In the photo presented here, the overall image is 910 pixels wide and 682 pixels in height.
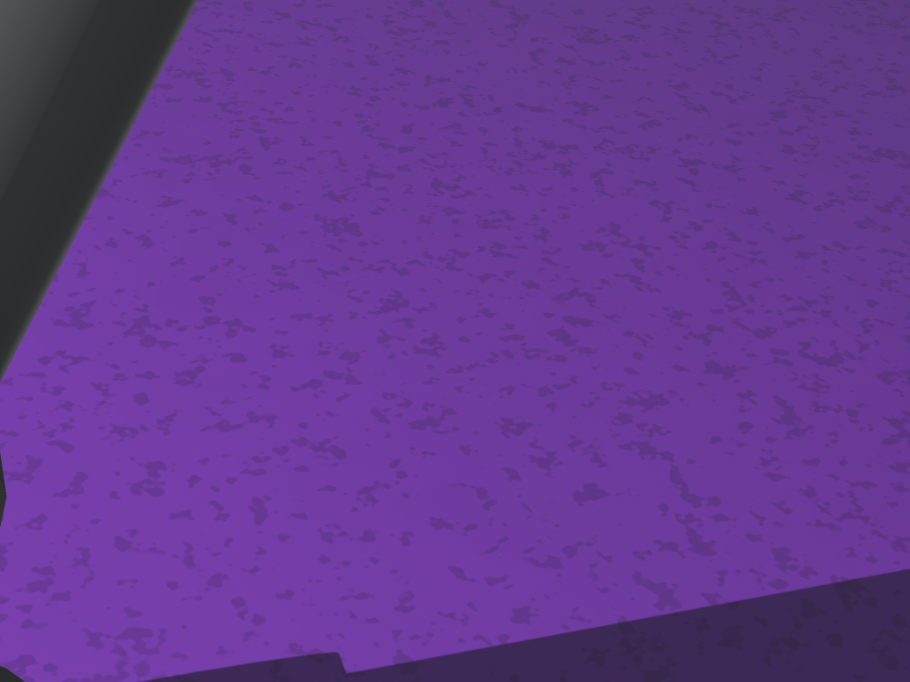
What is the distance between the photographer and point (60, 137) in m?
0.380

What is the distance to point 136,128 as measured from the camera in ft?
3.010

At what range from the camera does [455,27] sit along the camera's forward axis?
1.080 metres

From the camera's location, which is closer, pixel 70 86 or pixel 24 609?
pixel 70 86

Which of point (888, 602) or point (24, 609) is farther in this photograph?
point (888, 602)

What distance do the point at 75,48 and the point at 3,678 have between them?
0.224 meters

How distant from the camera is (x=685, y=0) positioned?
1159 mm

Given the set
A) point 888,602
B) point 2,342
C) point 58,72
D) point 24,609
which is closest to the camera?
point 58,72

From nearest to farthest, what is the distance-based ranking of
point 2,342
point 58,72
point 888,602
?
point 58,72
point 2,342
point 888,602

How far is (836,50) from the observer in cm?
110.6

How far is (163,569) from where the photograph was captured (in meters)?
0.615

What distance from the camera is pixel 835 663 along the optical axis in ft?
1.981

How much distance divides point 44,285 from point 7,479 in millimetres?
258

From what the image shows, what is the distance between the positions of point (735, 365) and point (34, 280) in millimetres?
428

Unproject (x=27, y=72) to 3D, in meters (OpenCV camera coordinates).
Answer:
(-0.092, -0.058, 0.370)

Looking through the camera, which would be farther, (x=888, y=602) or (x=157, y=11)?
(x=888, y=602)

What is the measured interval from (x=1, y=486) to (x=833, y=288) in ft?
1.704

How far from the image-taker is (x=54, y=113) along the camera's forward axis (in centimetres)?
37.6

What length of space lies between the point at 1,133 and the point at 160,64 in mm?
40

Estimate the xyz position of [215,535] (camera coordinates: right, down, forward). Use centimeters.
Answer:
(-8.8, 7.2, 63.4)

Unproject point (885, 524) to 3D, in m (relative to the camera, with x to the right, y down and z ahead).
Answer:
(0.169, 0.072, 0.676)

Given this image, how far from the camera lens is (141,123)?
923 millimetres

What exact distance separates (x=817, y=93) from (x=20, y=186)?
74.0 cm
